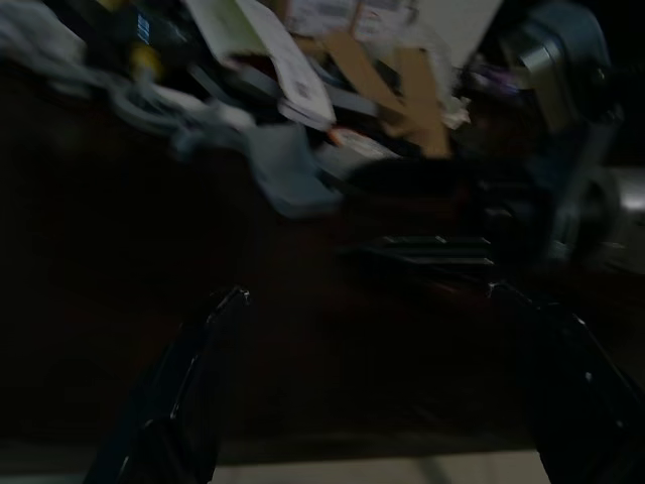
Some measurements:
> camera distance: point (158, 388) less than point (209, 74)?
Yes
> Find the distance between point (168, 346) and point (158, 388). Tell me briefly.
Straight line: 1.1 cm.
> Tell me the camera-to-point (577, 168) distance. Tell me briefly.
Approximately 19.5 cm.
